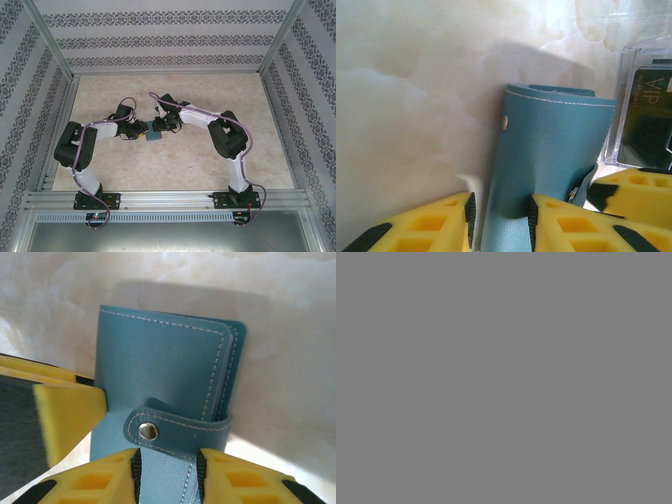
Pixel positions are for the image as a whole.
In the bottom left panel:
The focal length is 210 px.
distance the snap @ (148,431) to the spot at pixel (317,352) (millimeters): 82
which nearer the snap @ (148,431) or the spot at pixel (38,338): snap @ (148,431)
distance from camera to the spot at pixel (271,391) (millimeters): 95
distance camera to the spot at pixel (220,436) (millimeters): 95
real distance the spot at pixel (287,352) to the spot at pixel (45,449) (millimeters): 111
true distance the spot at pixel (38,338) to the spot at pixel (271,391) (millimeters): 171
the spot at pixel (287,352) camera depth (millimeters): 89
